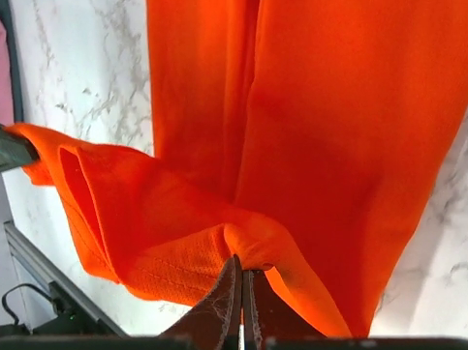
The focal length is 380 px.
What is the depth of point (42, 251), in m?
0.64
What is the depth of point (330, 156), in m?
0.20
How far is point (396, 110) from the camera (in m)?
0.17
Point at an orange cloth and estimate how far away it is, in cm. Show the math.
Position in the image: (311, 102)
Endpoints: (42, 159), (442, 159)
Span in pixels = 442 - 42 = 400 px
Actual span ≈ 20.4 cm
Depth = focal length × actual span / span in pixels = 380 × 20.4 / 400 = 19.4 cm
